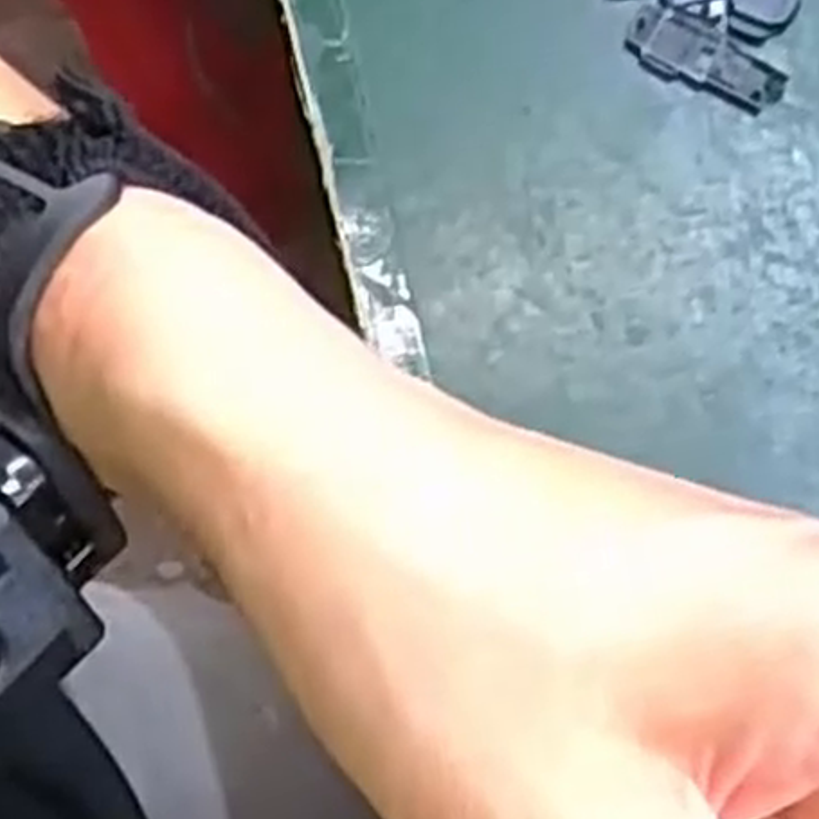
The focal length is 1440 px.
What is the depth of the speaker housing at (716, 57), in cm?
35.6
